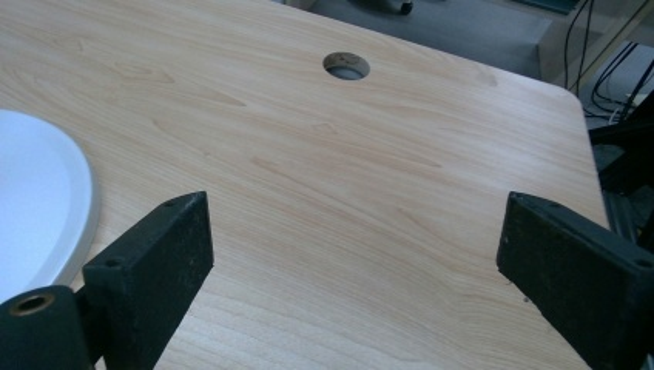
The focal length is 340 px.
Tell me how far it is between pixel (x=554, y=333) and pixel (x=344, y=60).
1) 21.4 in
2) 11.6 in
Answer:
2
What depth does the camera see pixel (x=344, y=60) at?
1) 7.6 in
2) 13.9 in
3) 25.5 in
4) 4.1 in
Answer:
2
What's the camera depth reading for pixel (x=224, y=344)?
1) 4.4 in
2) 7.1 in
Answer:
2
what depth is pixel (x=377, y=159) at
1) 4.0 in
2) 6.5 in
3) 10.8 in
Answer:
3
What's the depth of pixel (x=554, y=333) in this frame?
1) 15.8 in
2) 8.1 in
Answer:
2
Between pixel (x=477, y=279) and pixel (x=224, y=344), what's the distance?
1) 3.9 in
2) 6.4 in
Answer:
2
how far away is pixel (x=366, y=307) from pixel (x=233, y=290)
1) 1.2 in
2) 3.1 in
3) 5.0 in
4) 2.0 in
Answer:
2
